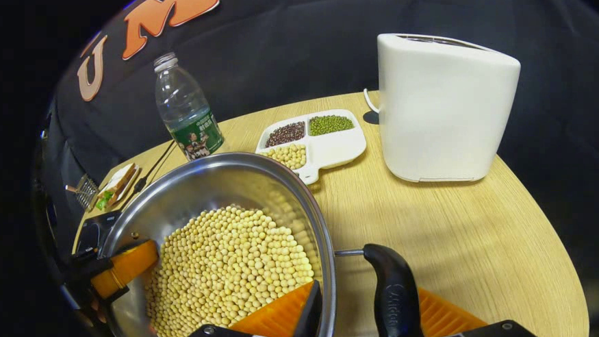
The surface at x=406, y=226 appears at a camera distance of 0.166 m.
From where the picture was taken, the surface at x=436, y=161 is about 0.171 m away.
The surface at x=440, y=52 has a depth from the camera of 0.113 m.
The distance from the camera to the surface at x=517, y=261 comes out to 0.095 m.
